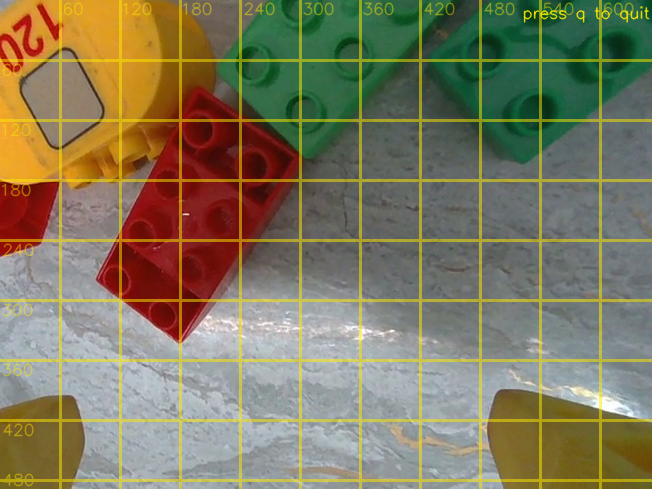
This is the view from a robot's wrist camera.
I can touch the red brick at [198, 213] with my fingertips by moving 2.3 centimeters left, 2.9 centimeters up and 4.1 centimeters forward.
